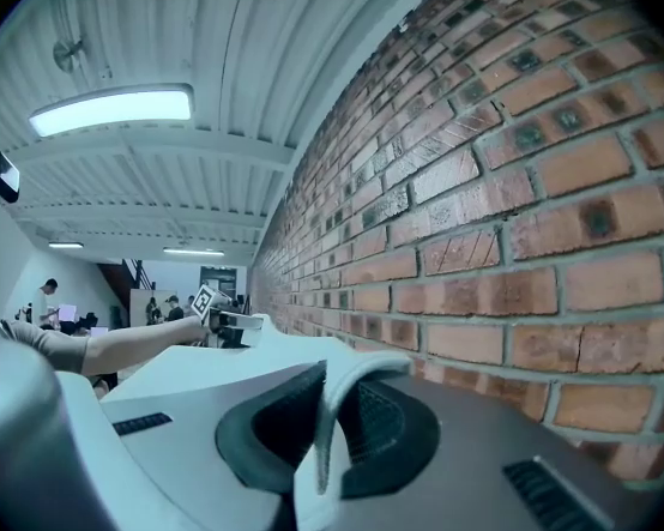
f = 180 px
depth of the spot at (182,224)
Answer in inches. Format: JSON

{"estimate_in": 104.7}

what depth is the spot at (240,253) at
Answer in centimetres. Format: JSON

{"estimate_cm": 375.7}

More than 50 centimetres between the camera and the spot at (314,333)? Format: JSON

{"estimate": true}

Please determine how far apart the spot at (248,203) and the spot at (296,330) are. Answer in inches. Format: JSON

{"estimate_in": 84.0}

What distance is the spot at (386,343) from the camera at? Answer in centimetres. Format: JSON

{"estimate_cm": 31.8}

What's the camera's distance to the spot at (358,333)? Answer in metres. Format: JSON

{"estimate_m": 0.395}

